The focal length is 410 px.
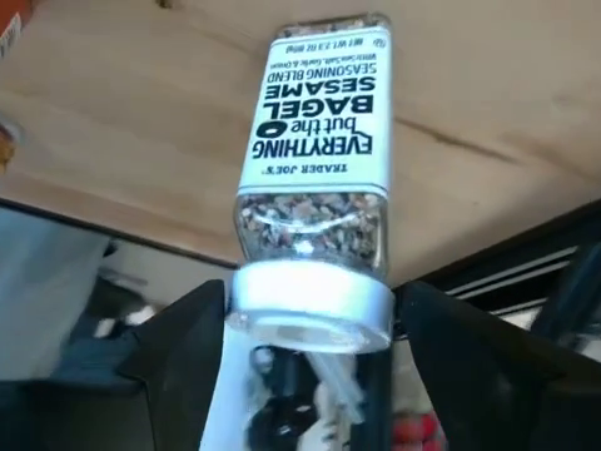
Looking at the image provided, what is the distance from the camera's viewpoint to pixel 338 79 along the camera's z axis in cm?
12.4

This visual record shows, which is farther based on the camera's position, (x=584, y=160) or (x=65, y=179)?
(x=65, y=179)

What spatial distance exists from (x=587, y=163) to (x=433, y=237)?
0.100 metres

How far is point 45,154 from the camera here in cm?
24.0

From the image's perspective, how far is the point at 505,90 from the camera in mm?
166

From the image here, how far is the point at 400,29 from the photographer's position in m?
0.147

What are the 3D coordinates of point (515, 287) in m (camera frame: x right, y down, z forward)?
(0.141, 0.041, 0.275)

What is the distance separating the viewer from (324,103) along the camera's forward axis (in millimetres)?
121

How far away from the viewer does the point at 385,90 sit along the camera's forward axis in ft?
0.394

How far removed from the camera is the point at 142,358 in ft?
0.204

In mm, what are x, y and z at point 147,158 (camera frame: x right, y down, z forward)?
(-90, -39, 232)

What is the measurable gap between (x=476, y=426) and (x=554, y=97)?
0.143m

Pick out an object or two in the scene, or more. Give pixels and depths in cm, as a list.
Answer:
- Bagel jar (311, 163): 11.0 cm

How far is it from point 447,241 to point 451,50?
0.155 m

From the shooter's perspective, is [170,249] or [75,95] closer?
[75,95]

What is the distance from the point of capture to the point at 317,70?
0.128 m

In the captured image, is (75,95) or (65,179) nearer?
(75,95)

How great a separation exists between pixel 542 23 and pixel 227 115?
0.130 m
